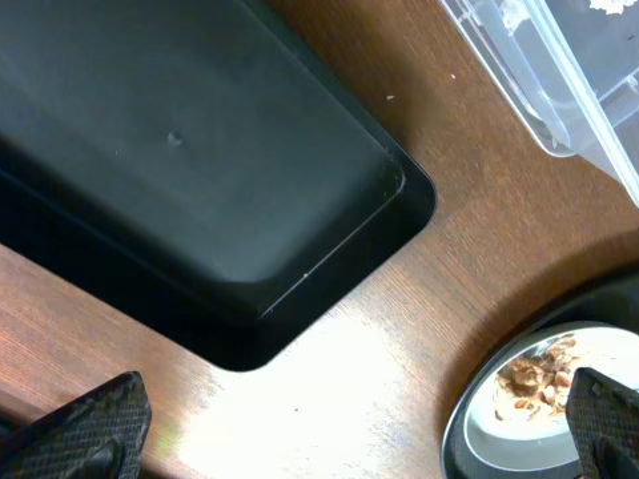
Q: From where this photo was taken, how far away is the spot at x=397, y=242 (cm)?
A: 27.5 cm
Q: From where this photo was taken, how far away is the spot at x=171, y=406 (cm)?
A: 37.2 cm
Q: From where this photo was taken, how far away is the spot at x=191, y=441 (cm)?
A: 39.5 cm
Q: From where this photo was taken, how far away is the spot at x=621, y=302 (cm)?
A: 34.6 cm
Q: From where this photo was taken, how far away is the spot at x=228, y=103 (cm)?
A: 26.1 cm
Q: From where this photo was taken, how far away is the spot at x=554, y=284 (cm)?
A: 33.6 cm
